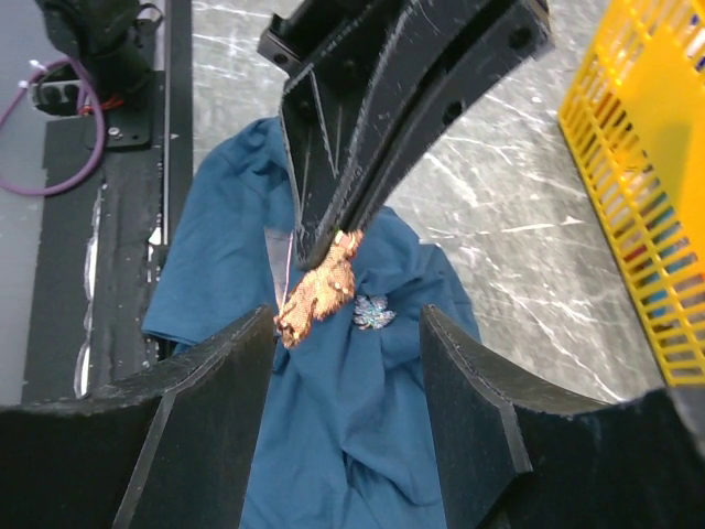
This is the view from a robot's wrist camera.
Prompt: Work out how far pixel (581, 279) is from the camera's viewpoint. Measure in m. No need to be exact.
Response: 0.46 m

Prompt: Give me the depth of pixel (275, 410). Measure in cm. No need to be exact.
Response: 38 cm

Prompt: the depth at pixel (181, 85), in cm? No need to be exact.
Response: 53 cm

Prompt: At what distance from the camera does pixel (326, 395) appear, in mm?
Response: 344 mm

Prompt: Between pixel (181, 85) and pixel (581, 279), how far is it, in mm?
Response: 520 mm

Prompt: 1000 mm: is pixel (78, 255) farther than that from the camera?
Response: no

